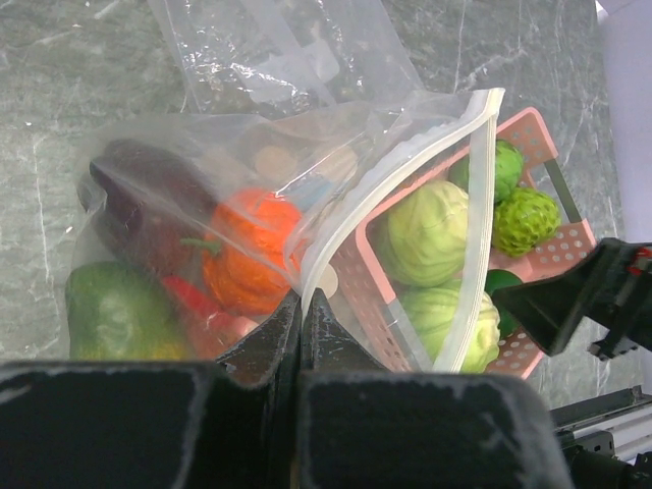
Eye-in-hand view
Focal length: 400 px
Question: Of the two, point [193, 329] and point [299, 91], which is closest to the camera?
Answer: Point [193, 329].

Question: Of the two, point [565, 82] and point [109, 128], which is closest to the camera?
Answer: Point [109, 128].

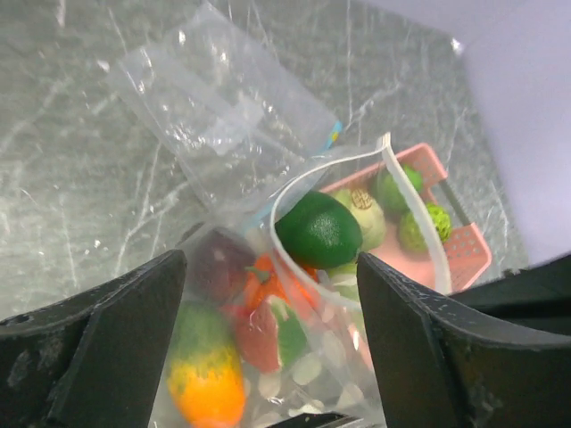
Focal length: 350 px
Question: Of the two, point [88, 167] and point [413, 328], which is closest to the camera?
Answer: Point [413, 328].

Question: Of the two, point [227, 190] and point [381, 290], which is closest to the camera?
Answer: Point [381, 290].

